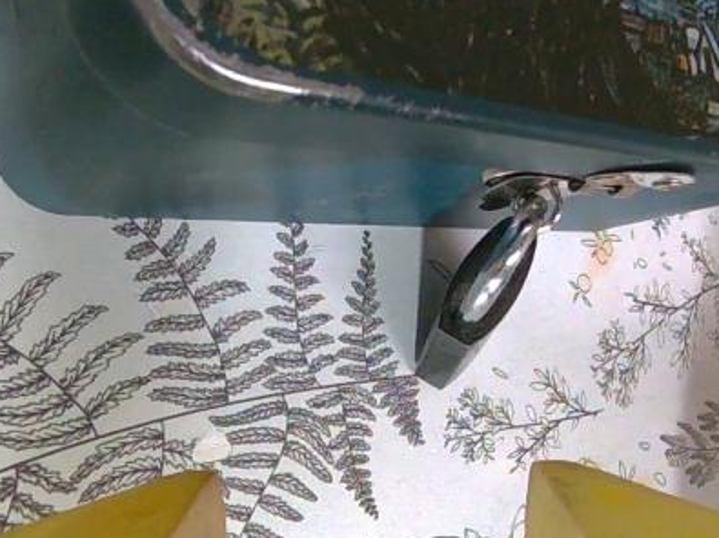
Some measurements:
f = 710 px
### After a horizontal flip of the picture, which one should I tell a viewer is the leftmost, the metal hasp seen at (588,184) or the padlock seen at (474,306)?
the metal hasp

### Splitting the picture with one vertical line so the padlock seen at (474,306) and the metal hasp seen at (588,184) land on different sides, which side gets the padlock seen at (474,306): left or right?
left

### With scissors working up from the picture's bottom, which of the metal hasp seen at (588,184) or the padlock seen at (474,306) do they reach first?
the padlock

